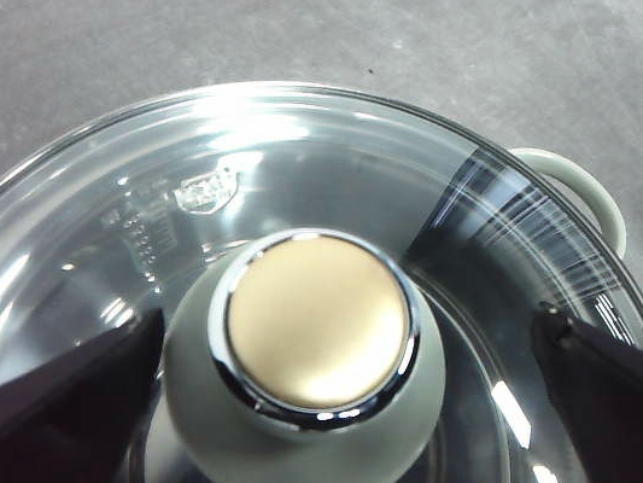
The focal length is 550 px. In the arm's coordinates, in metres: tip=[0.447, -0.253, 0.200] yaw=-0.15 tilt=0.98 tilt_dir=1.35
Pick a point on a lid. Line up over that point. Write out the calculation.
Lid: at (101, 230)
Spot straight below the gripper: (349, 322)
Error right in the image ≈ -0.085 m
Error up in the image ≈ 0.057 m
Image right, in the arm's axes = (cos(yaw), sin(yaw)) = (cos(-0.15), sin(-0.15)) = (0.989, -0.149)
Image up, in the arm's axes = (-sin(yaw), cos(yaw)) = (0.149, 0.989)
Move = error right * image right + error up * image up = -0.085 * (0.989, -0.149) + 0.057 * (0.149, 0.989) = (-0.076, 0.069) m
Target = tip + move = (0.447, -0.253) + (-0.076, 0.069) = (0.371, -0.184) m
Distance to move = sqrt((-0.076)^2 + 0.069^2) = 0.103 m
Lined up already (within 0.02 m)? 0.103 >= 0.02, so no
